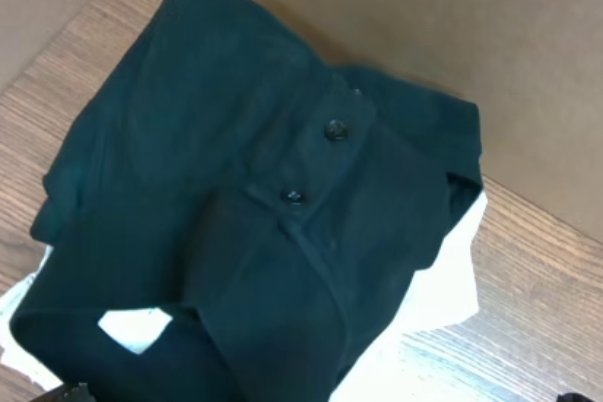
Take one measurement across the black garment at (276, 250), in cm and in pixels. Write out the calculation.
Actual size ≈ 20.2 cm
Opposite edges: (77, 119), (387, 324)
Apparent size = √((387 − 77)² + (324 − 119)²) = 372 px
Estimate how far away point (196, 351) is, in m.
0.239
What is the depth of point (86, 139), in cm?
25.0
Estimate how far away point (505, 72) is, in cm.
30.8
